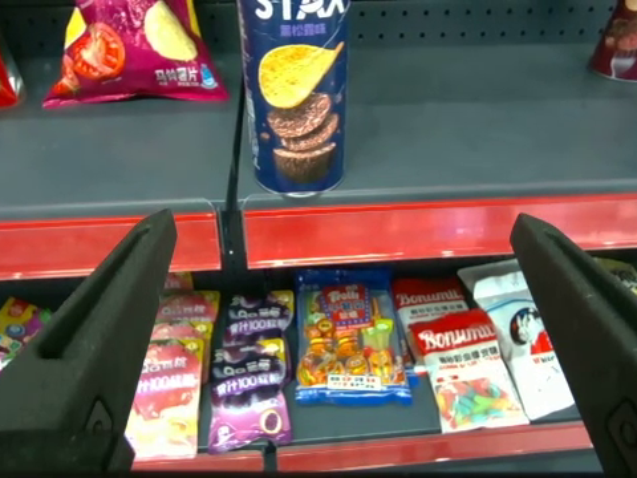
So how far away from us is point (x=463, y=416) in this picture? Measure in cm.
~59.4 centimetres
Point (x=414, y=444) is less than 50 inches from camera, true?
yep
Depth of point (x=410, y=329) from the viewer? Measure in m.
~0.664 metres
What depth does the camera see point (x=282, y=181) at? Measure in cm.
~28.0 centimetres
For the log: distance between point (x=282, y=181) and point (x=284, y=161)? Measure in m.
~0.015 metres
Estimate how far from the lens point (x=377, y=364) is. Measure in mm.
~622 millimetres
